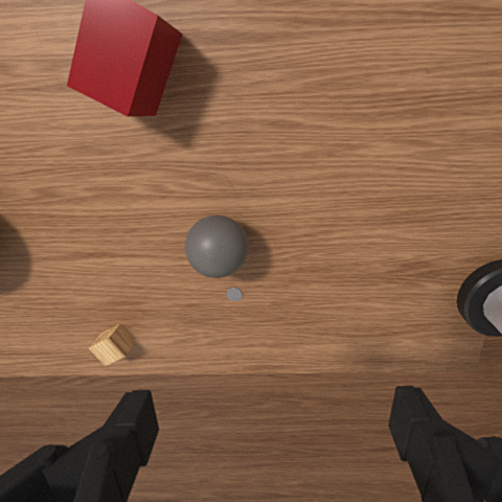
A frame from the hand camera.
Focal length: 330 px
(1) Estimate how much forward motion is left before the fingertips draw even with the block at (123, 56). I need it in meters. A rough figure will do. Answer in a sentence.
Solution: For the fingertips to be even with the block at (123, 56), the arm must advance 0.19 meters.
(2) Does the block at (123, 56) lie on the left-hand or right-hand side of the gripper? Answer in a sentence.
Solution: Horizontally, the block at (123, 56) is offset from the gripper to the left.
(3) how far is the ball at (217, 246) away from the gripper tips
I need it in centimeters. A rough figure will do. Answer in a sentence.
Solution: The Euclidean distance from the gripper fingertips to the ball at (217, 246) is 19 centimeters.
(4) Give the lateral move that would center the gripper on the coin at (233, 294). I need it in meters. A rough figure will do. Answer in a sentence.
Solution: Laterally, the coin at (233, 294) lies away from the gripper tips by 0.05 meters left.
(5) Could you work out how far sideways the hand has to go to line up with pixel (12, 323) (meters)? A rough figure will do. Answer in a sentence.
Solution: To line the gripper up with pixel (12, 323), it needs to move 0.32 meters left.
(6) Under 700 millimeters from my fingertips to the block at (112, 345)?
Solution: yes
